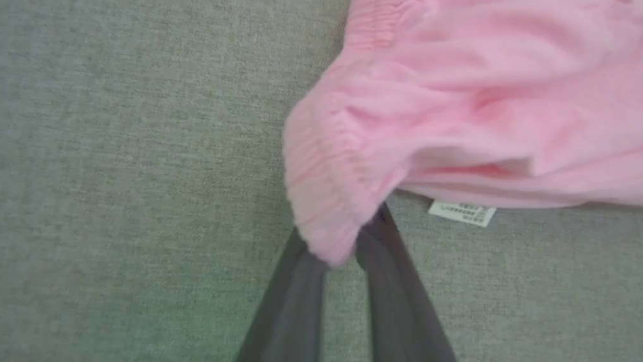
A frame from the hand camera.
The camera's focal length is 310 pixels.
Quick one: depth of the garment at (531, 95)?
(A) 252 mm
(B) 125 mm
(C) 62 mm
B
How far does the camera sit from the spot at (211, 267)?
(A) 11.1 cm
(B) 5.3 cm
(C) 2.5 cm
A
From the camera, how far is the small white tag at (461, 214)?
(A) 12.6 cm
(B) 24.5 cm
A
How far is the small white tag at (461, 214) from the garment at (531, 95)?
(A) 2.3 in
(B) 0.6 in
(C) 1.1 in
A
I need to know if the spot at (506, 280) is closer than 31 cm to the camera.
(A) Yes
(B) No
A
